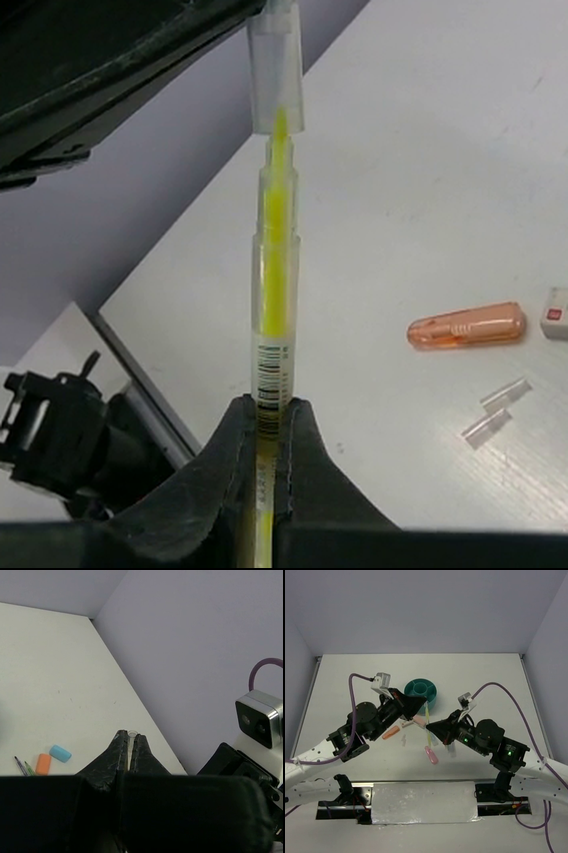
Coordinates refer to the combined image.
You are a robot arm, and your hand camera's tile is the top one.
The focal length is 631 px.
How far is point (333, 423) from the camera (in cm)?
48.2
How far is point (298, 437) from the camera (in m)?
0.116
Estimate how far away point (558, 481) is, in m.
0.373
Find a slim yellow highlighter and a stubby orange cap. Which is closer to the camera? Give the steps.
Slim yellow highlighter: at (274, 230), depth: about 12.4 cm
Stubby orange cap: at (466, 330), depth: about 44.4 cm
Compare the depths: 12.4 < 44.4
Answer: slim yellow highlighter
